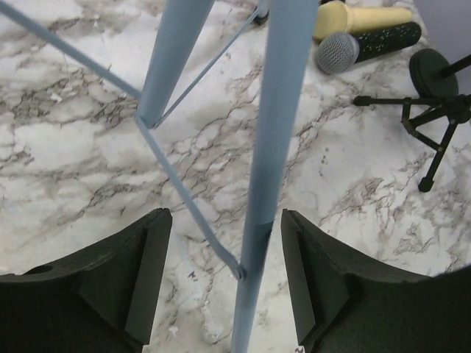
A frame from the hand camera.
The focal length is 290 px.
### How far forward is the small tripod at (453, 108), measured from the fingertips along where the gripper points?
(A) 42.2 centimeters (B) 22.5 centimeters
(B)

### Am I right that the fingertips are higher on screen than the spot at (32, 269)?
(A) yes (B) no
(A)

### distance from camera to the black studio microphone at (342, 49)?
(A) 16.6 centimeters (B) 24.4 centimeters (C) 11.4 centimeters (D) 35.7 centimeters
(D)

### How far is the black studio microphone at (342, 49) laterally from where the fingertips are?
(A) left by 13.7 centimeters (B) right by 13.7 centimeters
(B)

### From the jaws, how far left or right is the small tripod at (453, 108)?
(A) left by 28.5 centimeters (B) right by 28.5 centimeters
(B)

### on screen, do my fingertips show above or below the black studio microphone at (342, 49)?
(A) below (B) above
(A)

